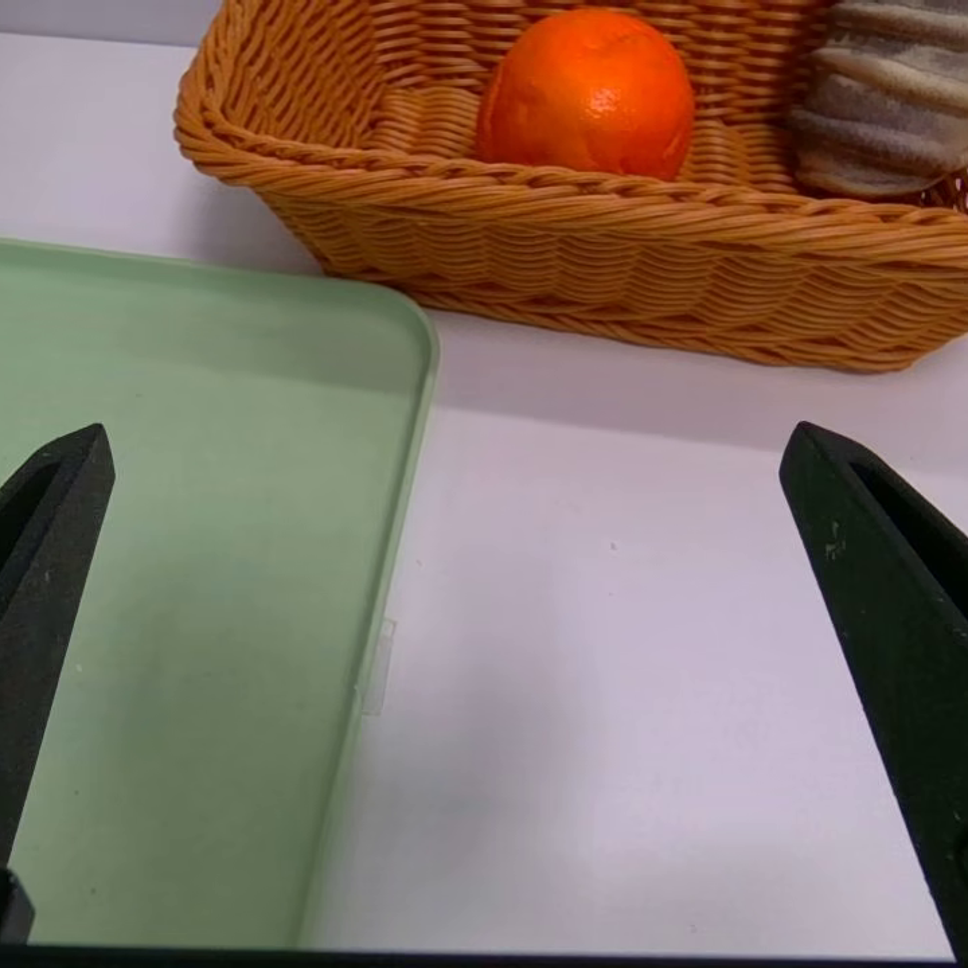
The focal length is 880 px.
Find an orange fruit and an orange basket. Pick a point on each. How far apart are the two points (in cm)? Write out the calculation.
Orange fruit: pixel (592, 98), depth ~ 27.9 cm
Orange basket: pixel (717, 264), depth ~ 26.7 cm
Gap in the image plane ~ 6.6 cm
Depth gap = 27.9 - 26.7 = 1.2 cm
Total distance = sqrt(gap in the image plane**2 + depth gap**2) = sqrt(6.6**2 + 1.2**2) = 6.7 cm
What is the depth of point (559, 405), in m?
0.309
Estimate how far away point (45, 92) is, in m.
0.426
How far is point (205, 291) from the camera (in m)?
0.342
